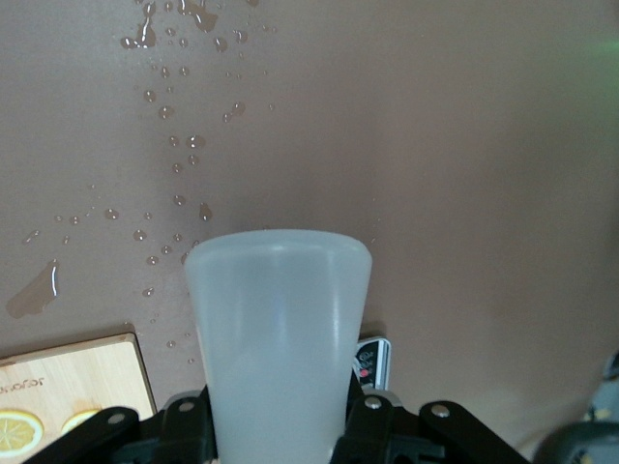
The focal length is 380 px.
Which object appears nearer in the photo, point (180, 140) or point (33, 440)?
point (180, 140)

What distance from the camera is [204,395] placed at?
0.409 feet

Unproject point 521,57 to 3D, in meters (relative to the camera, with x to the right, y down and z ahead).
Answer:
(0.231, -0.193, 0.407)

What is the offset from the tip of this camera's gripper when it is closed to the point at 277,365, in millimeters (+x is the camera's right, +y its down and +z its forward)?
(0, -19, -50)

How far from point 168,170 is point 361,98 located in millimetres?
197

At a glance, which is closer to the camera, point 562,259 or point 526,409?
point 562,259

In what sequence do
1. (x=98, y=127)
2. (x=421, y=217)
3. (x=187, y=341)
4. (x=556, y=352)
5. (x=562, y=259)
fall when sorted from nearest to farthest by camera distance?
(x=98, y=127)
(x=187, y=341)
(x=421, y=217)
(x=562, y=259)
(x=556, y=352)

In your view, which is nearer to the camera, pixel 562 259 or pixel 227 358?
pixel 227 358

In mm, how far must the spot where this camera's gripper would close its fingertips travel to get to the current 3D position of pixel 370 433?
73

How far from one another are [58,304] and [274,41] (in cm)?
31.8

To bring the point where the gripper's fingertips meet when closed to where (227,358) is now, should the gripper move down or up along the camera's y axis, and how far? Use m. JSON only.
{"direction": "up", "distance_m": 0.021}

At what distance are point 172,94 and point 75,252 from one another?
171 mm

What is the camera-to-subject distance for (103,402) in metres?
0.395

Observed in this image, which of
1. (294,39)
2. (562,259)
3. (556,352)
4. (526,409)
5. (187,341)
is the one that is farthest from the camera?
(526,409)

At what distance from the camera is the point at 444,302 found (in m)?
0.526

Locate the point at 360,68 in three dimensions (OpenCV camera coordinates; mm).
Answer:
(46, -158, 357)

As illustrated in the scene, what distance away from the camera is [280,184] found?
378 mm

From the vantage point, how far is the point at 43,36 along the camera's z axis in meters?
0.274

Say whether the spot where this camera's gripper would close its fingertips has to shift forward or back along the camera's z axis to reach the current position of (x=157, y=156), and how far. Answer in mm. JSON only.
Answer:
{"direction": "forward", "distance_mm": 167}

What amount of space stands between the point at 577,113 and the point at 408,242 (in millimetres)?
268

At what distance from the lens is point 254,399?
0.374ft

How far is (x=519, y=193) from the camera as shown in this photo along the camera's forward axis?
1.602 feet

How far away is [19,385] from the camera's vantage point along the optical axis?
35.8 centimetres

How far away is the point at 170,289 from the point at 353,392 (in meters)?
0.305

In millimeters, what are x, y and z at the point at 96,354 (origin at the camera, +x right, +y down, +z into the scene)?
(-215, 121, 370)

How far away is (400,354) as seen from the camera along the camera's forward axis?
0.539 metres

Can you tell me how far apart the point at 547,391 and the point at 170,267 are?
2.436 feet
